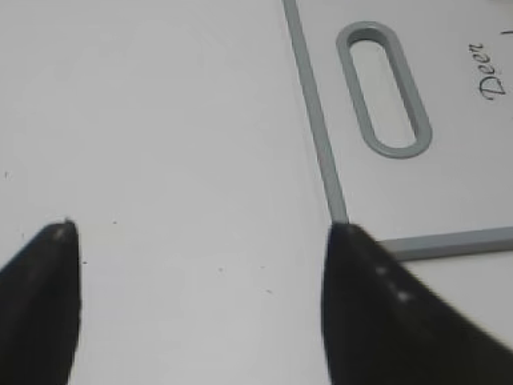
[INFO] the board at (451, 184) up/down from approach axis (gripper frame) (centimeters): 10.2 down
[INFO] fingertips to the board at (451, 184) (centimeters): 29.0
